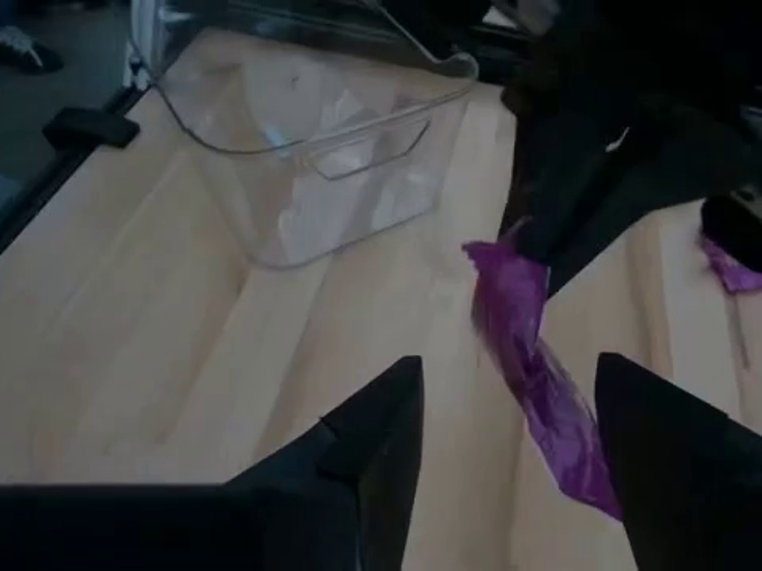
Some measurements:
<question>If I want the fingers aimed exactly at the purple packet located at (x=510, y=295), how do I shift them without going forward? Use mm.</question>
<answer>6 to the right; 5 up</answer>
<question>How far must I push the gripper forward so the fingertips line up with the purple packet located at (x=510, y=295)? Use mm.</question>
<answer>34</answer>
